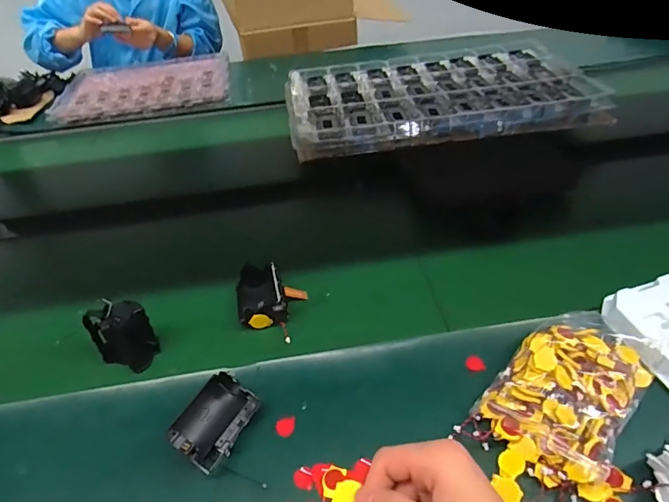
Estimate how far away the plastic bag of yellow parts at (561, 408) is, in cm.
39.8
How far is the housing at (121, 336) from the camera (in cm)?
45.7
